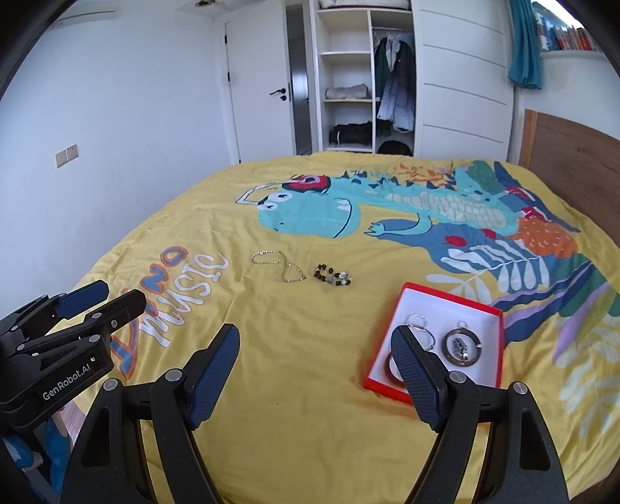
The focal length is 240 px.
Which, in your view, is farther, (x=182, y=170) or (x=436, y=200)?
(x=182, y=170)

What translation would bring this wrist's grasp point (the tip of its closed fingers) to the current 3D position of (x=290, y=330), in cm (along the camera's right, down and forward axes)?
(-4.5, 7.5, 26.9)

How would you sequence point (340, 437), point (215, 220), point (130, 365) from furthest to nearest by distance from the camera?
point (215, 220)
point (130, 365)
point (340, 437)

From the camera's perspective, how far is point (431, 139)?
1.314 m

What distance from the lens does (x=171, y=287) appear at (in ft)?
1.584

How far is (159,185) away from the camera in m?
1.531

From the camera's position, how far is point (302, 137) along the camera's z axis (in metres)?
1.894

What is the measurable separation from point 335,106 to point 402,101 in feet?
1.988

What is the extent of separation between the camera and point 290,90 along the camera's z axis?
1.547 meters

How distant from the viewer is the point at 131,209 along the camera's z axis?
1.315 metres

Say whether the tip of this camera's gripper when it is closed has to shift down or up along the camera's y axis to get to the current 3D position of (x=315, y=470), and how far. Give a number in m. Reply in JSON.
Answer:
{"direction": "down", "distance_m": 0.215}

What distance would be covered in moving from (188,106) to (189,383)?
236.4cm

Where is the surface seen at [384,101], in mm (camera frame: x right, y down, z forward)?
(467, -1110, 1302)

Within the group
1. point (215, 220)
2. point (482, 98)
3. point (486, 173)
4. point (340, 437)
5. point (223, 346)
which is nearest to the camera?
point (223, 346)

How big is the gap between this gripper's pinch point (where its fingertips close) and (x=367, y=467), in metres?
0.236

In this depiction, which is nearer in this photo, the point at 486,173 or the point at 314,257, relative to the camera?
the point at 314,257

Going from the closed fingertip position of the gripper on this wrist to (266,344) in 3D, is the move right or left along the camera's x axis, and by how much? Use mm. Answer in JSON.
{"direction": "left", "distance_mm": 83}

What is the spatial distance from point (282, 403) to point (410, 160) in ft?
4.160

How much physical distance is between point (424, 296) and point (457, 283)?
0.106 m

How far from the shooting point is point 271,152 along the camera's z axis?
6.604ft

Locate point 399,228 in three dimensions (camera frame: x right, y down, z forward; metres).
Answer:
(0.227, -0.098, 0.615)

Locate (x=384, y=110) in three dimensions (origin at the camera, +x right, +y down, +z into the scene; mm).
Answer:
(467, -1046, 1334)

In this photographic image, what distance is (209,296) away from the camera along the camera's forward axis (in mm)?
464

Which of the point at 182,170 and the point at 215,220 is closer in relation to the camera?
the point at 215,220

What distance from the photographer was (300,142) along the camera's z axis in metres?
1.903

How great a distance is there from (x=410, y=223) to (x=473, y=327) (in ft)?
1.186

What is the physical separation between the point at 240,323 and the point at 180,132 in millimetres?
2005
